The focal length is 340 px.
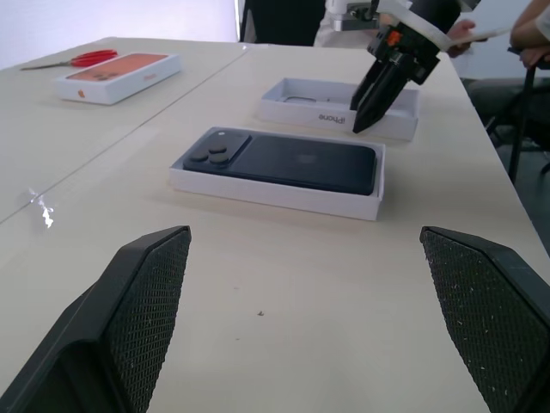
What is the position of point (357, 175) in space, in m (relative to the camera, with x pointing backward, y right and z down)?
(-0.267, 0.065, -0.028)

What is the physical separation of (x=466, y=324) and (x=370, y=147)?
24.9cm

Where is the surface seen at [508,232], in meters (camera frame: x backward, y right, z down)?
(-0.238, 0.166, 0.015)

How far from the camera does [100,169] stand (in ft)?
1.052

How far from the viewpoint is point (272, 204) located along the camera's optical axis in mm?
268

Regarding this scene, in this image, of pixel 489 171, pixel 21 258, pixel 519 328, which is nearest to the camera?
pixel 519 328

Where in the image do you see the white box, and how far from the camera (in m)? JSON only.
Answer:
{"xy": [258, 188], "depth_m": 0.265}

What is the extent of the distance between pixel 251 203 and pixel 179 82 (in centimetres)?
34.8

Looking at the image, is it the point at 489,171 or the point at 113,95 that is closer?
the point at 489,171

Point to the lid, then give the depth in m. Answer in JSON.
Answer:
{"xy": [301, 105], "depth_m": 0.387}

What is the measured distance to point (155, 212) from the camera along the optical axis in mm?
264

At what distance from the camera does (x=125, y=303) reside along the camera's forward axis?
0.063 metres

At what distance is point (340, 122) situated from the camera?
37.7cm

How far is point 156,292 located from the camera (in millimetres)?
76

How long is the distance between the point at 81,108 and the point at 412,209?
16.74 inches

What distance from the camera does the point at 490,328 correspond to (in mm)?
71

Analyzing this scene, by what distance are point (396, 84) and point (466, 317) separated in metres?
0.291

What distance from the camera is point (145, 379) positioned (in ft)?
0.227

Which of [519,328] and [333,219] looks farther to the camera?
[333,219]
